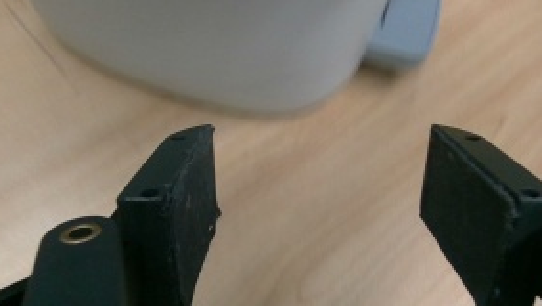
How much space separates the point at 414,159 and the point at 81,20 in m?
0.172

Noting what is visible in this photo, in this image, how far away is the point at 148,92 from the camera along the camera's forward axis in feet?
0.710

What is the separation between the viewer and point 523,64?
0.251 m

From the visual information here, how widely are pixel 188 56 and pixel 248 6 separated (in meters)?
0.043

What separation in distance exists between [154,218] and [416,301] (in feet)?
0.449

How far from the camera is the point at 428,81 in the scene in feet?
0.780

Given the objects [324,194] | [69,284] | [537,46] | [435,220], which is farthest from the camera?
[537,46]

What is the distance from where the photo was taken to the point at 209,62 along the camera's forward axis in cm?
18.3

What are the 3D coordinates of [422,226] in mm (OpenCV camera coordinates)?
(71, 35, 191)

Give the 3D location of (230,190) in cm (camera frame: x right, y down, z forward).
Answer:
(-1.8, 1.7, 19.4)

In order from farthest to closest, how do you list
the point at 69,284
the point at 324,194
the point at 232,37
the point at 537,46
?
the point at 537,46 → the point at 324,194 → the point at 232,37 → the point at 69,284

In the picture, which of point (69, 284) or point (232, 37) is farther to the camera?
point (232, 37)

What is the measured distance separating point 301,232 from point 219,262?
0.126ft

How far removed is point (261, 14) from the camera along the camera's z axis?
0.155 metres

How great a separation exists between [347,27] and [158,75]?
0.303 ft

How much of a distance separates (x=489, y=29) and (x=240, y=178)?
0.635 ft

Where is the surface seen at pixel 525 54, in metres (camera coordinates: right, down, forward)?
(0.161, -0.062, 0.255)

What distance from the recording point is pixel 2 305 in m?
0.069

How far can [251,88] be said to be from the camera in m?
0.195

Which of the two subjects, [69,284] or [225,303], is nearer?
[69,284]

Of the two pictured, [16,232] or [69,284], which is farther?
[16,232]

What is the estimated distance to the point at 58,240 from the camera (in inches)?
2.85

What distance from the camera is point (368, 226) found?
0.189 metres
